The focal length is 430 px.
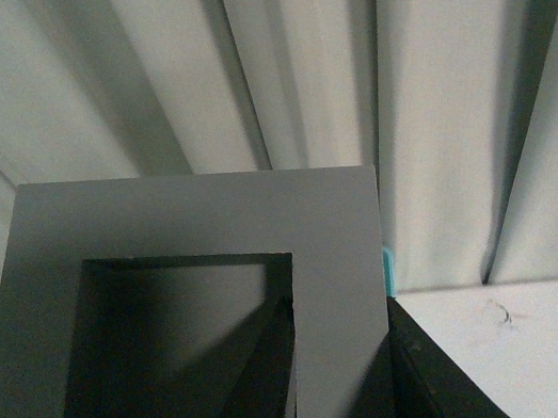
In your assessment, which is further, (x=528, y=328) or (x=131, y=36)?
(x=528, y=328)

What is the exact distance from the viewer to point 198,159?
34.0 cm

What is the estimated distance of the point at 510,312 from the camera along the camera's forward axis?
43.1 centimetres

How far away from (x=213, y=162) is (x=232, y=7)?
123 mm

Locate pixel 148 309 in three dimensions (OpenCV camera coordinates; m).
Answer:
(-0.032, 0.025, 0.105)

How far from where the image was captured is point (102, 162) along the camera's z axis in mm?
365

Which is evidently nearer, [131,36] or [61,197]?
[61,197]

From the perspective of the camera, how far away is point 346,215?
9.4cm

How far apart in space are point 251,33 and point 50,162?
0.689ft

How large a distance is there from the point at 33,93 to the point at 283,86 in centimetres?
18.9

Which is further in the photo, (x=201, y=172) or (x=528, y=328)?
(x=528, y=328)

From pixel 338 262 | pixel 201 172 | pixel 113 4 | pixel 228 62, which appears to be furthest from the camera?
pixel 201 172

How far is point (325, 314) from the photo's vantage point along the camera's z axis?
0.087 meters

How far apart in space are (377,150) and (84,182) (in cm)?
27.5

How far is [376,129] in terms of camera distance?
12.87 inches

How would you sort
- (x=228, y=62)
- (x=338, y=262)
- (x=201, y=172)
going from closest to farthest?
(x=338, y=262)
(x=228, y=62)
(x=201, y=172)

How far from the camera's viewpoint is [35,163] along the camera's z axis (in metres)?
0.359

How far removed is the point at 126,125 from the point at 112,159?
0.032m

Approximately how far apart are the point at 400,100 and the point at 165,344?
0.243 metres

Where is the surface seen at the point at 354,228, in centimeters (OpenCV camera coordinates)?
(1.7, 0.4, 9.3)

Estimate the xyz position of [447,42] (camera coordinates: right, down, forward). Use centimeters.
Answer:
(10.8, -10.7, 26.9)

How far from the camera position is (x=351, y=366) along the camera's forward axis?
8.4 cm

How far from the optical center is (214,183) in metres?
0.099
